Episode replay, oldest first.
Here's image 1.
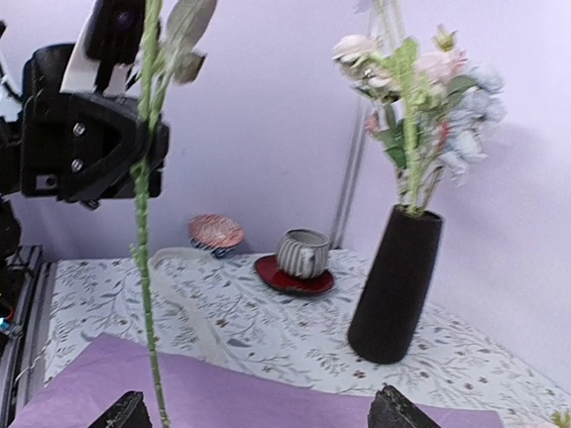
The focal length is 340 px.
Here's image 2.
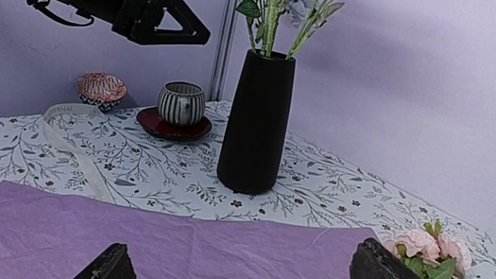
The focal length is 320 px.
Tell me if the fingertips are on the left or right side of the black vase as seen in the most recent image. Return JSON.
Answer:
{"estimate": "left"}
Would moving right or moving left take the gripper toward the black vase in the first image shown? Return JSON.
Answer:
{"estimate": "right"}
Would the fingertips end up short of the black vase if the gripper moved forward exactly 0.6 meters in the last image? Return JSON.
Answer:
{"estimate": false}
